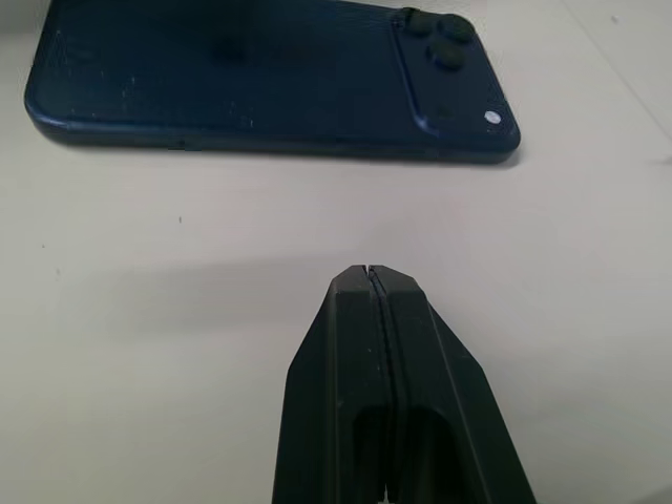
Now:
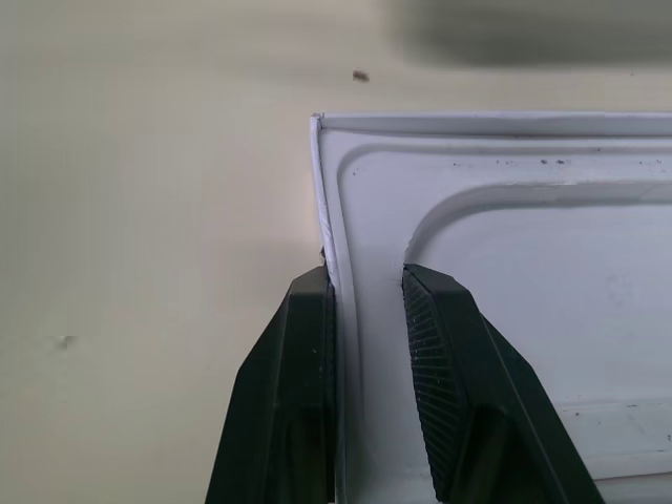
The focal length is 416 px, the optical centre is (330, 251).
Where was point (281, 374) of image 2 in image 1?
on the gripper
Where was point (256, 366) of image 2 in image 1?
on the gripper
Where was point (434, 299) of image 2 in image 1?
on the gripper
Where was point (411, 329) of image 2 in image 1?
on the gripper
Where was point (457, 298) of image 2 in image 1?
on the gripper
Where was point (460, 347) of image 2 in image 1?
on the gripper
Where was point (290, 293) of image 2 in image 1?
on the gripper
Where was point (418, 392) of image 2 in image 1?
on the gripper
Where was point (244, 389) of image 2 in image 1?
on the gripper
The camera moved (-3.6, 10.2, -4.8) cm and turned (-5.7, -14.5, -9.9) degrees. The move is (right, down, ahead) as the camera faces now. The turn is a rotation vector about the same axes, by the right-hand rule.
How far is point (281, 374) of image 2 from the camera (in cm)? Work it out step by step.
Match in image 1: it moves with the camera, so can't triangulate
Depth by eye ≈ 6.3 cm
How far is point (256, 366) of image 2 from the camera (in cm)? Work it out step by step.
Match in image 1: it moves with the camera, so can't triangulate
Depth by eye ≈ 6.6 cm
